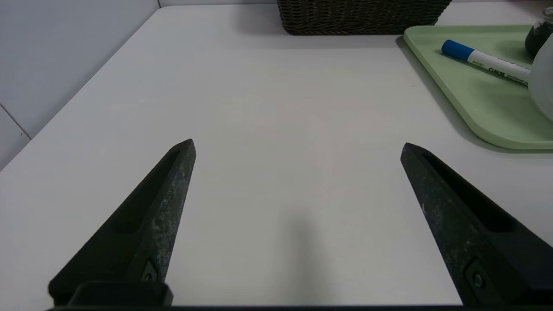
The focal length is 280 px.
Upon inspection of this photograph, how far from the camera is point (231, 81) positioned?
0.336 meters

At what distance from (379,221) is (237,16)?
453 mm

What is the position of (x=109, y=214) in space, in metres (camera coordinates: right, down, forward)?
(-0.124, 0.043, 0.206)

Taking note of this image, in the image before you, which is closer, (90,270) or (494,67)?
(90,270)

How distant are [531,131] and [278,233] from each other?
257 mm

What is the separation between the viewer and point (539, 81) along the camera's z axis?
268 mm

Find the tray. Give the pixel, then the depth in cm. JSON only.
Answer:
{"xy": [483, 108], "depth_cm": 28.4}

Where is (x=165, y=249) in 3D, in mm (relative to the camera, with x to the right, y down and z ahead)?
(-35, 29, 87)

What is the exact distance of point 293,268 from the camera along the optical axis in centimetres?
17.3

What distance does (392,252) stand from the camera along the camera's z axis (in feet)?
0.587

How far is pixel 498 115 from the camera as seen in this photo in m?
0.276

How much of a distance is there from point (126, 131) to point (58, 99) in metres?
0.106

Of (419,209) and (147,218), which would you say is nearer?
(147,218)

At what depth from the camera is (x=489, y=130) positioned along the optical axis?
261 mm

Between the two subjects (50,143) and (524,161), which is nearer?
(524,161)

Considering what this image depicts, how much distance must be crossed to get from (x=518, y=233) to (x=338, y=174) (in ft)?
0.506

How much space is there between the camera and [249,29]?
1.492ft

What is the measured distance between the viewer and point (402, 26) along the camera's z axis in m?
0.422
